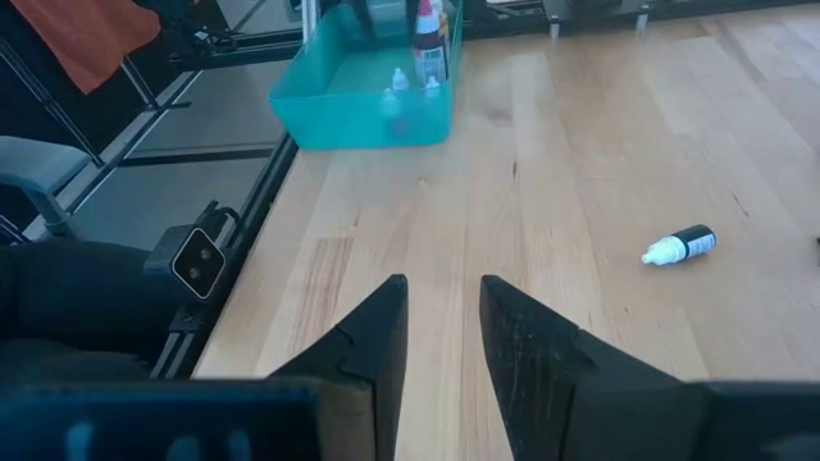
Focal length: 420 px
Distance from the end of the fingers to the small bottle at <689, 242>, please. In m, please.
The small bottle at <689, 242> sits 0.25 m from the gripper's fingertips.
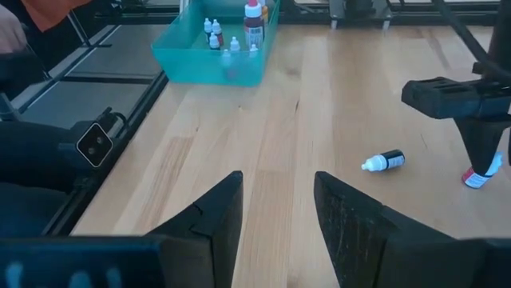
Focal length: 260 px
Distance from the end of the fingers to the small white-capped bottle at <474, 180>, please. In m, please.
The small white-capped bottle at <474, 180> sits 0.28 m from the gripper's fingertips.
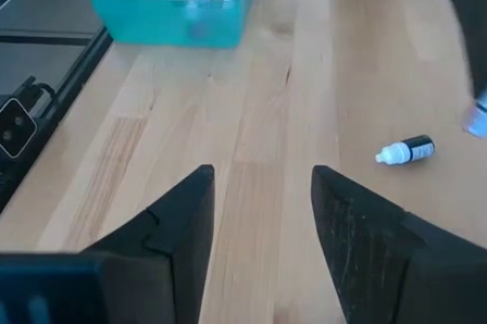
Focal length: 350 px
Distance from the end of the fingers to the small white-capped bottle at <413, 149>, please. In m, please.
The small white-capped bottle at <413, 149> sits 0.24 m from the gripper's fingertips.
